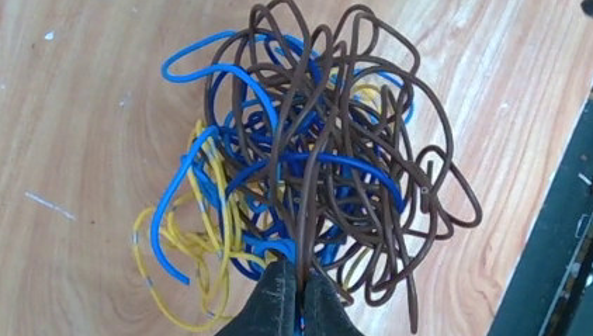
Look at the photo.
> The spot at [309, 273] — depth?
139 mm
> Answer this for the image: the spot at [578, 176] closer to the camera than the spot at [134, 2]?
no
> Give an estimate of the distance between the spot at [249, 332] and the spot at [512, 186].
222 mm
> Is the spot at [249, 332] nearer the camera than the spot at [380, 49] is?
yes
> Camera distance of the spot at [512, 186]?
290 mm
